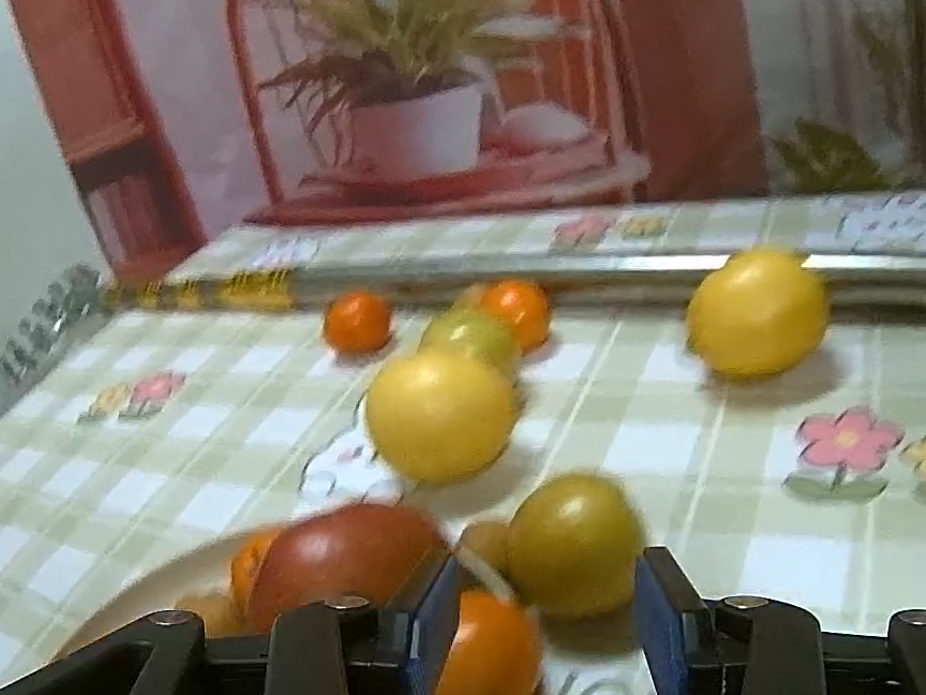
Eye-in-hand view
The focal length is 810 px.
Which edge of the image, left or right, should be trimmed inward to remove the yellow fruit at column 435, row 410 while keeping the lemon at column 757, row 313?
Left

Turned a quarter turn counterclockwise, would the yellow fruit at column 435, row 410 sit above the lemon in the picture?
No

